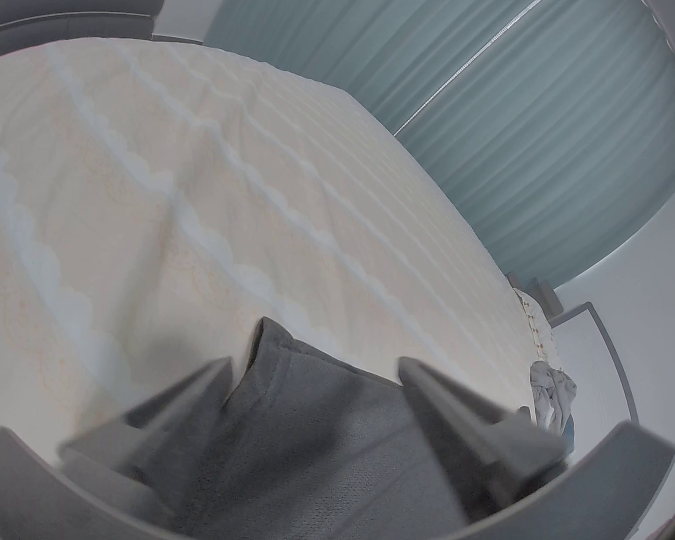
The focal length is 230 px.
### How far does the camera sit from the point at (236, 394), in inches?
3.2 in.

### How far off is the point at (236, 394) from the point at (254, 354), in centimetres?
2.2 cm.

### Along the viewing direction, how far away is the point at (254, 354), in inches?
3.9 in.

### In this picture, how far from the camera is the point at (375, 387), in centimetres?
13.2 cm.

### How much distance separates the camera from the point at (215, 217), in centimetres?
12.0 cm.

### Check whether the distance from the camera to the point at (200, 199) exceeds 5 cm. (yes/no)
Yes.

